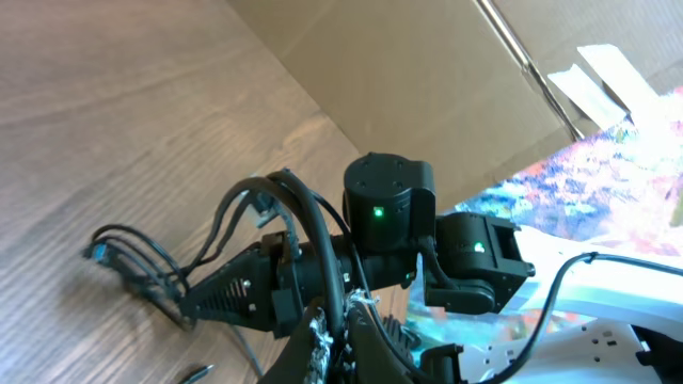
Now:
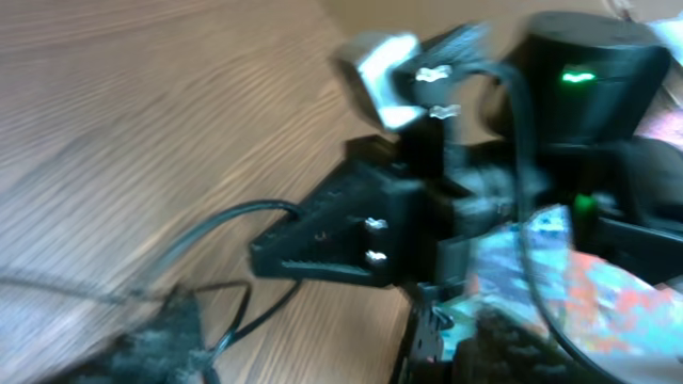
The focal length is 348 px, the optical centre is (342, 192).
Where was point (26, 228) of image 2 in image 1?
[37, 272]
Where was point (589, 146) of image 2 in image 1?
moved
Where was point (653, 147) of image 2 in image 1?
moved
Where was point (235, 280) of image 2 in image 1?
hidden
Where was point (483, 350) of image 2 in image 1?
on the gripper
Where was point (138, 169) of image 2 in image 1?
[131, 215]
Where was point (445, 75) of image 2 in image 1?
moved
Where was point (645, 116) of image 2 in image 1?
moved
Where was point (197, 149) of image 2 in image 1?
[182, 196]
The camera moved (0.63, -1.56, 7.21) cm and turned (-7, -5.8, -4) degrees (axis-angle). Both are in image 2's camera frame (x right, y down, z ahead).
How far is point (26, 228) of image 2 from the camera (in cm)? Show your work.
In image 1: (37, 272)
Lens distortion: small
With the camera's turn undone = (37, 272) rotated by (7, 5.8, 4) degrees = (96, 206)
Disparity in x = 96 − 26 = 70 px
Pixels from centre = 96 − 342 = -246 px
Depth = (focal length × move right − pixels from centre × move ahead) / disparity = (348 × 0.63 − (-246) × 7.21) / 70 = (219.24 − (-1773.66)) / 70 = 1992.9 / 70 = 28.5 cm
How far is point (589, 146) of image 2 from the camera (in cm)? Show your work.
In image 1: it moved, so can't triangulate
Depth ≈ 19.1 cm
